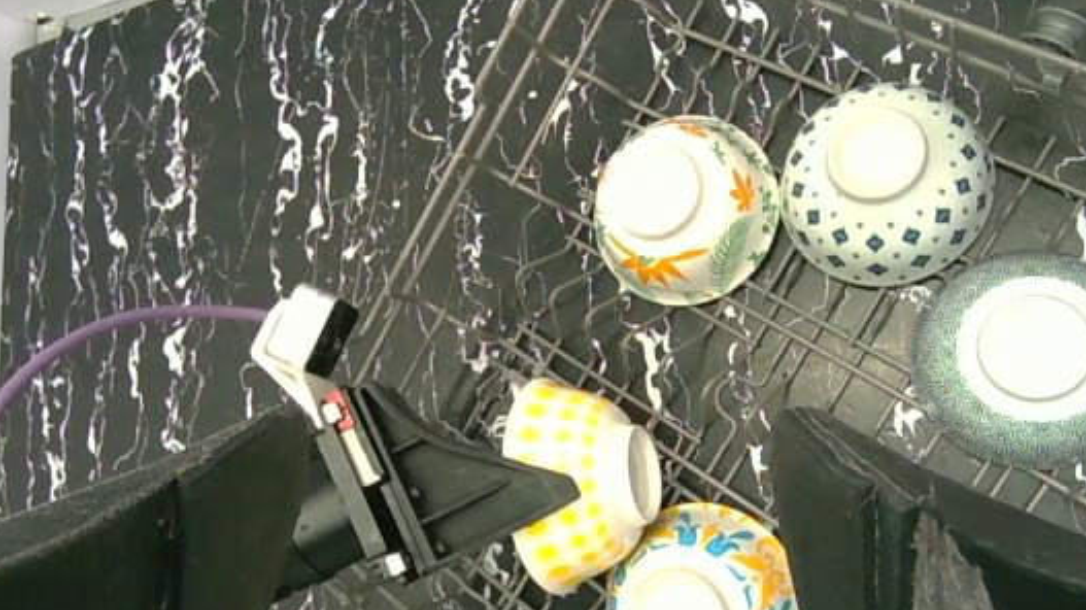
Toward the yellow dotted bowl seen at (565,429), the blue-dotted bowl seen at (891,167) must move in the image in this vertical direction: down.
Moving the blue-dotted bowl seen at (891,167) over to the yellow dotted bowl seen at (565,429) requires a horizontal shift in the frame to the left.
